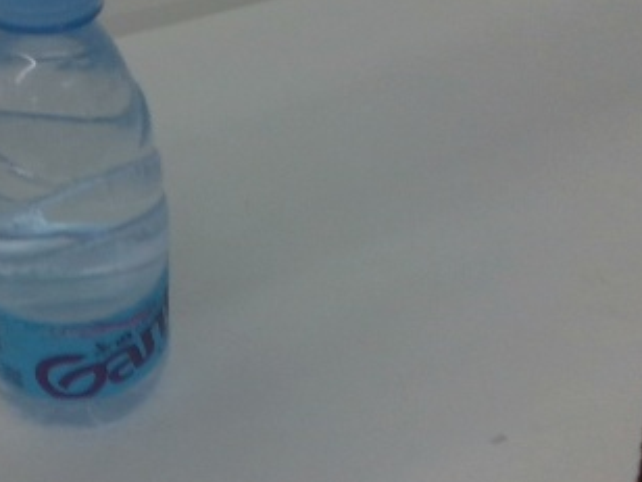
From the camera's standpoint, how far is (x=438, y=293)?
0.41 meters

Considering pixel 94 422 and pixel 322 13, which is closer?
pixel 94 422

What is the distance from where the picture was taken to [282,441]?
34.2 cm

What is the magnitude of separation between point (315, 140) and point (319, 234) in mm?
73

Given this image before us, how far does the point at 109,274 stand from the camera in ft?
0.92

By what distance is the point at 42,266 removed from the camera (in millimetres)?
265

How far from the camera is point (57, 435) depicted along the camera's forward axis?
331 millimetres

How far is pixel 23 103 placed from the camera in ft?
0.79

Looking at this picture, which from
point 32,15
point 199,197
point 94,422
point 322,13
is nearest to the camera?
point 32,15

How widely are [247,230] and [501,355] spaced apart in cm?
12.5

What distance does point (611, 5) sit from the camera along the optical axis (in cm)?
60.5

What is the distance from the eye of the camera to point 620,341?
396mm

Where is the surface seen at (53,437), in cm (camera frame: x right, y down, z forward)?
(-9.6, 7.0, 33.1)

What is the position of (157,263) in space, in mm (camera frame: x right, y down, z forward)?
(-52, 7, 297)

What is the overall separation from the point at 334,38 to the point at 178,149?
143 mm

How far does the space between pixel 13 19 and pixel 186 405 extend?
0.17m

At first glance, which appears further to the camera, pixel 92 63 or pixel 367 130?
pixel 367 130

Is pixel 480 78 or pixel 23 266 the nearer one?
pixel 23 266

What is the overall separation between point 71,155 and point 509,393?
200mm

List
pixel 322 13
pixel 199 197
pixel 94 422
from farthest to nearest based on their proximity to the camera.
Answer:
pixel 322 13 → pixel 199 197 → pixel 94 422

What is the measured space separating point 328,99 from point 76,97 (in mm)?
284

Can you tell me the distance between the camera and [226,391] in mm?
356

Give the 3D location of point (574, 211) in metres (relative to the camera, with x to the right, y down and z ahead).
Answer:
(0.117, -0.013, 0.455)
